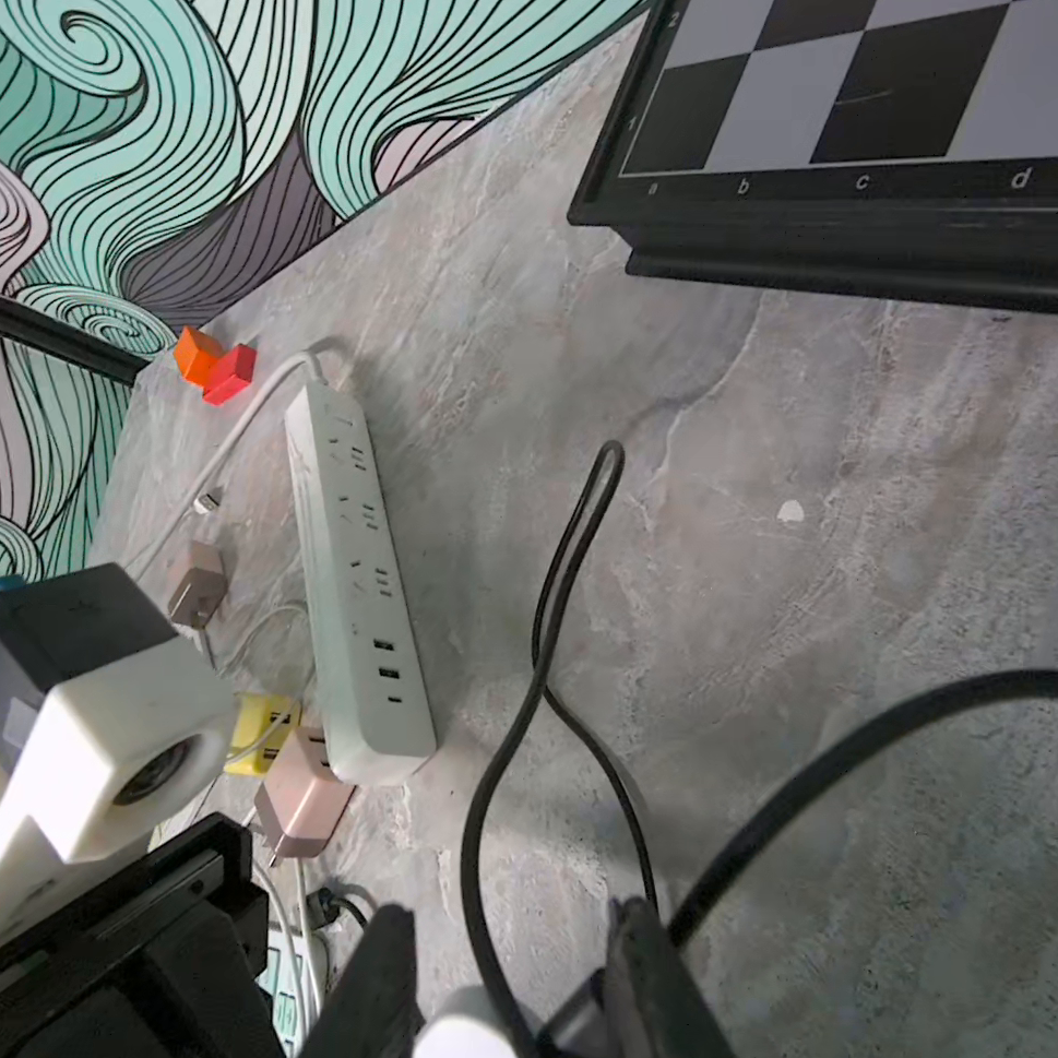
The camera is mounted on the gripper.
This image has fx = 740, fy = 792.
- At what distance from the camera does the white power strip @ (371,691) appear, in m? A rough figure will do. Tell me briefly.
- 0.32 meters, roughly.
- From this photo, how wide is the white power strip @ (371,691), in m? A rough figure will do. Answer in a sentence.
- It's about 0.05 meters across.
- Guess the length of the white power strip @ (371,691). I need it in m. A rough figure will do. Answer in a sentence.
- My estimate is 0.22 meters.
